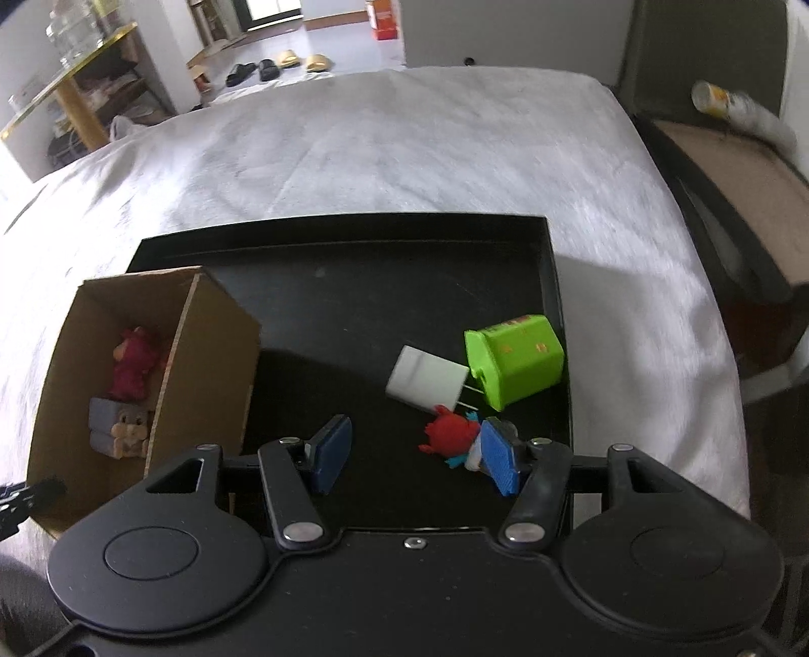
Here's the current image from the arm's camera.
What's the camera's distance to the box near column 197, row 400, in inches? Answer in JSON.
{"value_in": 7.6}
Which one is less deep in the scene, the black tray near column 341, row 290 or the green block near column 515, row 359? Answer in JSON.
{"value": "green block"}
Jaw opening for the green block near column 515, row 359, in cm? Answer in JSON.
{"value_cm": 5.8}
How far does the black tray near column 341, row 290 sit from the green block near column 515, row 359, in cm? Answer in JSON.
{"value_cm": 15.5}
